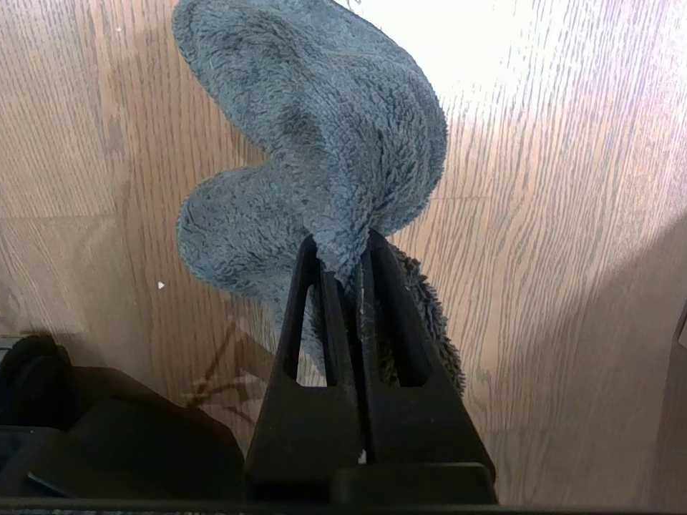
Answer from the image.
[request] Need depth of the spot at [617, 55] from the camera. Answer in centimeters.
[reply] 43.4
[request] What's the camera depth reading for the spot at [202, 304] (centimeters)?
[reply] 50.8
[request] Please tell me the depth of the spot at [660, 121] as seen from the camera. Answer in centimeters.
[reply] 46.1
